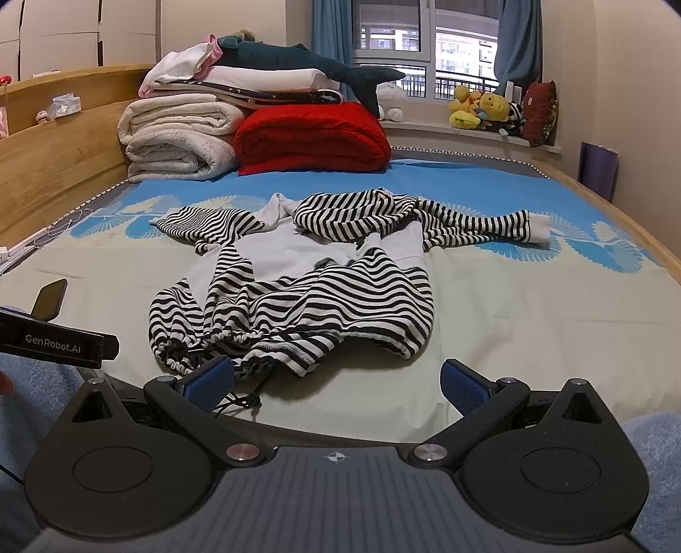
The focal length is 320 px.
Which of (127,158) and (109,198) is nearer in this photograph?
(109,198)

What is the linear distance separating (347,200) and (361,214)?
95 millimetres

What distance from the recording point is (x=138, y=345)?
0.38 meters

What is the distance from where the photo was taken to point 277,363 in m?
0.30

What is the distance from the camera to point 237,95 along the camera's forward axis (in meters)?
1.04

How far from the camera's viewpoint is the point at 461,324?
40.6 centimetres

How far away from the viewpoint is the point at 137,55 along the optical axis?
111.9 centimetres

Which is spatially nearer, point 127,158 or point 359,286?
point 359,286

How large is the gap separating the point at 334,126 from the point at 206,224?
598mm

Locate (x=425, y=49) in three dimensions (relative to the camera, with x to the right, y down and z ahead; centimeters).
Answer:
(63.2, -174.7, 180.1)

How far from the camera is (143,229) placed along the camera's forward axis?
2.419 ft

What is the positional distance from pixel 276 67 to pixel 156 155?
618mm

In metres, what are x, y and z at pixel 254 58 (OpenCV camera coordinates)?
(-0.353, -0.950, 1.038)

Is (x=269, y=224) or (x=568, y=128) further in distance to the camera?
(x=568, y=128)

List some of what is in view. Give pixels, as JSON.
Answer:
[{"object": "black drawstring cord", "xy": [243, 400]}]

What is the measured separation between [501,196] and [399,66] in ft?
5.55

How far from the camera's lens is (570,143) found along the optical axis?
3.880 feet

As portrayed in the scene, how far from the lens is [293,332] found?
0.34m
